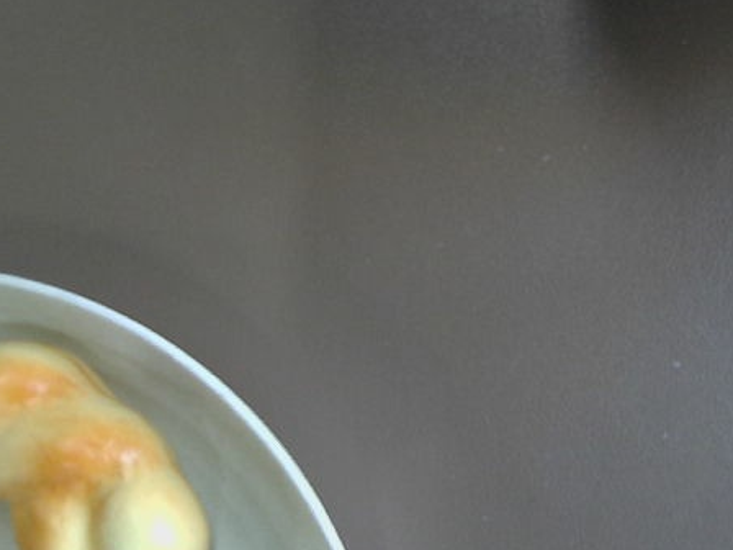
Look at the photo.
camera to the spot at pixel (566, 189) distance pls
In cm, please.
17.2 cm.
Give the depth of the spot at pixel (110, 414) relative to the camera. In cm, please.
15.5 cm.
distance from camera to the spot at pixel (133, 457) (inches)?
5.9 in.
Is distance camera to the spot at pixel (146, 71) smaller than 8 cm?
No.
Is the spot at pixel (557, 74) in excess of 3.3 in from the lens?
Yes.
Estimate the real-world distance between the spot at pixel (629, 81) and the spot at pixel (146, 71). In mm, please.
115 mm.
